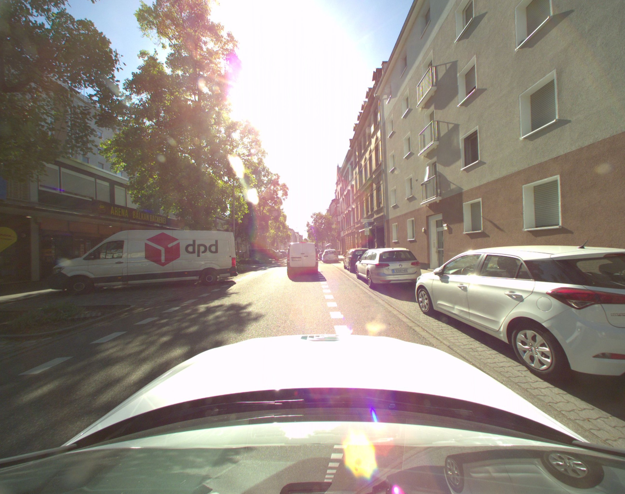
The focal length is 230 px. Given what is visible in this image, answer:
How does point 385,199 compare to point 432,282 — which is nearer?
point 432,282

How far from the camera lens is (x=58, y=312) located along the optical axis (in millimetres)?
5601

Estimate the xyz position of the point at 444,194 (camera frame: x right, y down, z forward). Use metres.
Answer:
(6.35, -2.52, 11.64)

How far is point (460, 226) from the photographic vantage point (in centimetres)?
1049

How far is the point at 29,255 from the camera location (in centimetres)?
1201

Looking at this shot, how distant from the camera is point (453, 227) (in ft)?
36.0

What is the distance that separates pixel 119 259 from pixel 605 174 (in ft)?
50.0

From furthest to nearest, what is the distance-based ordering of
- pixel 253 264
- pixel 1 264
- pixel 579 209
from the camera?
pixel 253 264, pixel 1 264, pixel 579 209

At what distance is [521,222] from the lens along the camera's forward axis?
24.6 ft

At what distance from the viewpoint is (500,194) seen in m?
8.27

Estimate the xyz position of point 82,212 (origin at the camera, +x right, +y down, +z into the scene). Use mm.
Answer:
(-14798, -2053, 14738)

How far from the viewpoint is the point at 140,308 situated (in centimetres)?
661

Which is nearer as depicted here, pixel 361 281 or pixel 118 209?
pixel 361 281

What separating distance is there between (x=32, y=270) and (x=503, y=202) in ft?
71.4

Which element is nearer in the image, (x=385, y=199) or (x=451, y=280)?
(x=451, y=280)

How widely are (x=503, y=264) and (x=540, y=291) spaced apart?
96cm

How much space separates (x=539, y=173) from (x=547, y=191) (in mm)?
617

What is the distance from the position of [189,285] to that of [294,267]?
5190 millimetres

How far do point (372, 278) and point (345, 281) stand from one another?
2.19 metres

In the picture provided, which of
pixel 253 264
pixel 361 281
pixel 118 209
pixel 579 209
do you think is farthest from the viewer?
pixel 253 264

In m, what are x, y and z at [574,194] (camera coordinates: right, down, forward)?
(6.59, -1.29, 5.97)

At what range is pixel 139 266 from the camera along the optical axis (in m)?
9.67

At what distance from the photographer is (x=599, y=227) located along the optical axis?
5.48 meters
